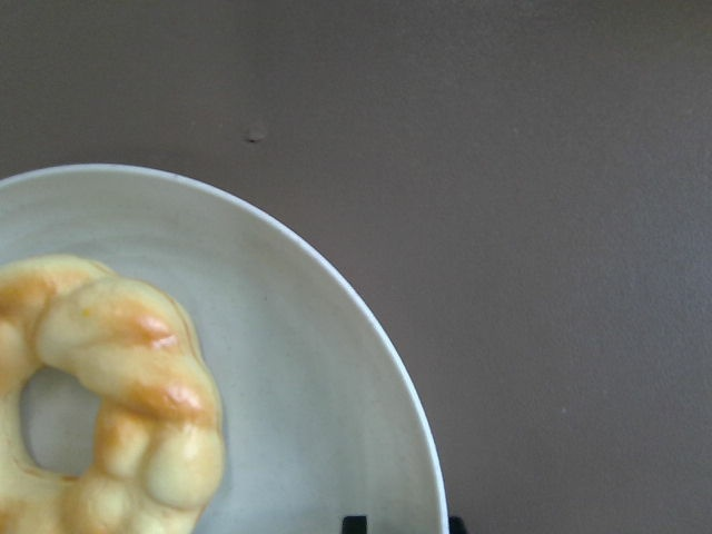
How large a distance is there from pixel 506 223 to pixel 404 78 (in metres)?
0.055

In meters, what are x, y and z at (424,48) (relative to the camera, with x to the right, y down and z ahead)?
(0.021, -0.068, 0.161)

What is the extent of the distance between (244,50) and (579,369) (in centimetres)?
14.6

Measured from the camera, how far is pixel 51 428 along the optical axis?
0.559 feet

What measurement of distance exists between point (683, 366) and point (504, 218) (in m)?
0.067

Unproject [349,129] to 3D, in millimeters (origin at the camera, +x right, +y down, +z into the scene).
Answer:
(-2, -43, 164)

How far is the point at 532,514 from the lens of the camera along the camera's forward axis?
0.154 meters

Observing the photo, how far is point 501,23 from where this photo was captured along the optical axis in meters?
0.158

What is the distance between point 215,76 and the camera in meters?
0.170

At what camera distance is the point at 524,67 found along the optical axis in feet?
0.514

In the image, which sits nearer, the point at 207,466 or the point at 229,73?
the point at 207,466

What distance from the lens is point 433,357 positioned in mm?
159

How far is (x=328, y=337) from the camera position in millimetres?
153

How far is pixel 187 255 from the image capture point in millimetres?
163

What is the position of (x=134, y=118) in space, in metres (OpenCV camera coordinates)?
(-0.076, -0.050, 0.174)

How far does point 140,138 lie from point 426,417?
13.1 centimetres

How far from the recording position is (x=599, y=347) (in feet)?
0.500

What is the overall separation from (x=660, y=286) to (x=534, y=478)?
2.68 inches

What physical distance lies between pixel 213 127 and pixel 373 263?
7.0 centimetres
